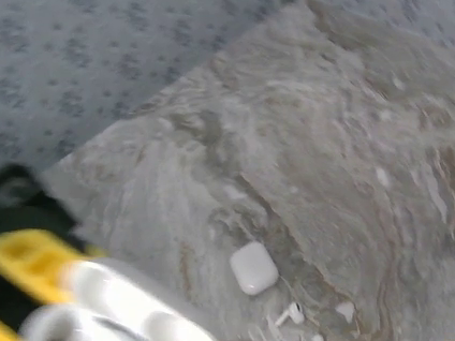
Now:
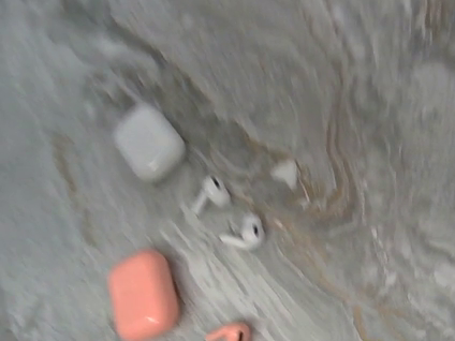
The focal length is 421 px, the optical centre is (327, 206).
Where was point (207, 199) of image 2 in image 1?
[287, 316]
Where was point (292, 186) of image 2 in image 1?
[349, 320]
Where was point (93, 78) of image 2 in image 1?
[219, 211]
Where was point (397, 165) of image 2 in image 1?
[423, 322]
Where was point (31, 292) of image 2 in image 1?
out of view
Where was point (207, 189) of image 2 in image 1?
[290, 309]
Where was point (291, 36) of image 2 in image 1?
[363, 218]
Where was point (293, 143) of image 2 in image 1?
[354, 291]
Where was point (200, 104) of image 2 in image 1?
[292, 248]
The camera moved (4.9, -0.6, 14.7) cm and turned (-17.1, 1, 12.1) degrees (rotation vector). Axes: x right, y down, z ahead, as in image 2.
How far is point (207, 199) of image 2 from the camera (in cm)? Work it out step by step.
Same point in image 1: (287, 316)
Lens distortion: small
Corrected for the turn = (287, 316) rotated by (17.1, -1, -12.1) degrees = (291, 195)
Parallax in x = 291 − 207 = 84 px
Pixels from centre = 291 − 327 = -36 px
Depth = (focal length × move right − pixels from centre × move ahead) / parallax = (421 × 4.9 − (-36) × 14.7) / 84 = (2062.9 − (-529.2)) / 84 = 2592.1 / 84 = 30.9 cm
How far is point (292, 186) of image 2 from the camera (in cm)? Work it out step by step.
Same point in image 1: (349, 320)
Lens distortion: small
Corrected for the turn = (349, 320) rotated by (17.1, -1, -12.1) degrees = (351, 186)
Parallax in x = 351 − 292 = 59 px
Pixels from centre = 351 − 327 = 24 px
Depth = (focal length × move right − pixels from centre × move ahead) / parallax = (421 × 4.9 − 24 × 14.7) / 59 = (2062.9 − 352.8) / 59 = 1710.1 / 59 = 29.0 cm
